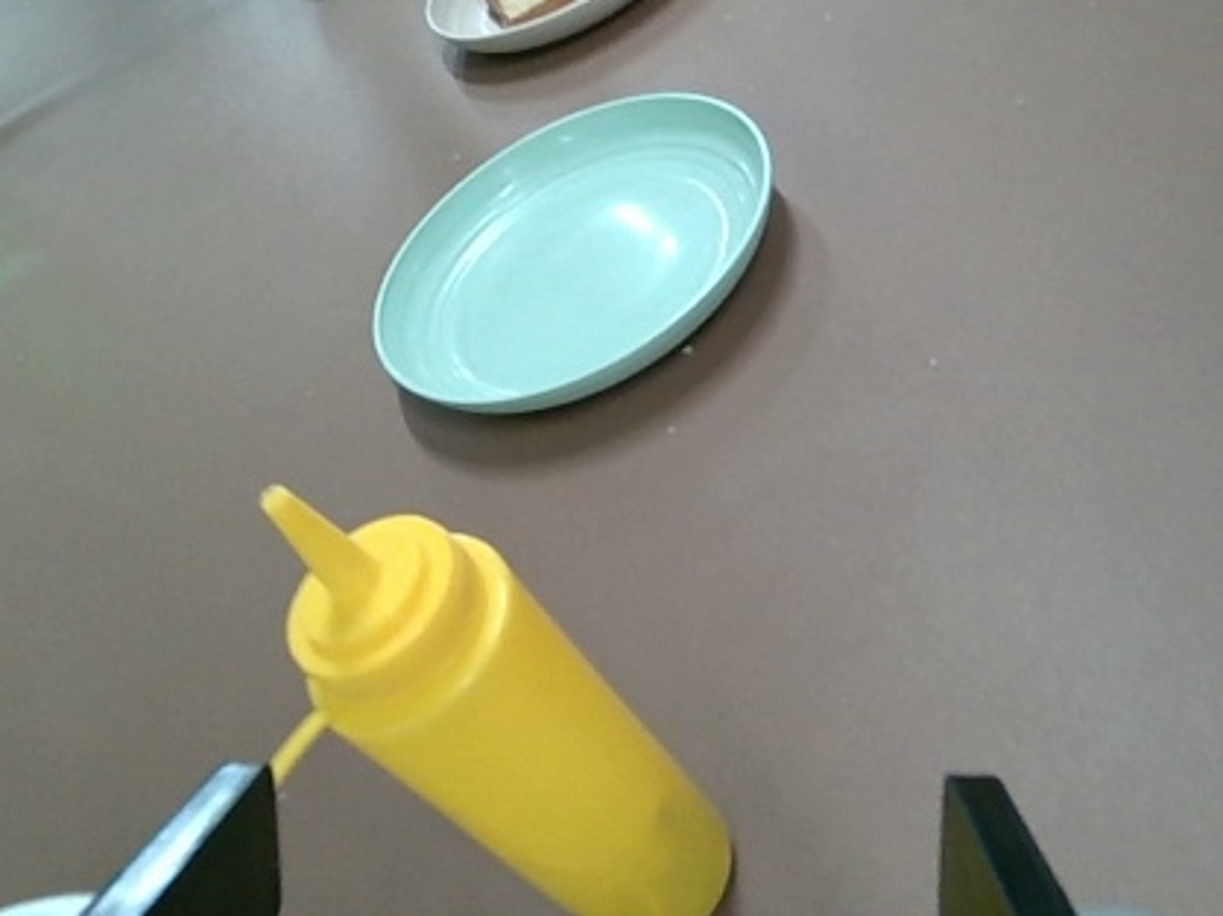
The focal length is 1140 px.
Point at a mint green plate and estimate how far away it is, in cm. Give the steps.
Location: (583, 250)
Edge pixels: (386, 372), (767, 143)
Size in pixels = √((767 − 386)² + (372 − 143)²) = 445 px
Physical size ≈ 19.5 cm
Depth = focal length × physical size ÷ size in pixels = 1140 × 19.5 ÷ 445 = 50.0 cm
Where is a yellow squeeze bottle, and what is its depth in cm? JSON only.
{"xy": [513, 733], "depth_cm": 23.0}
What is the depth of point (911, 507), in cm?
36.9
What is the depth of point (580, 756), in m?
0.247
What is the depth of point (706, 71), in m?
0.613
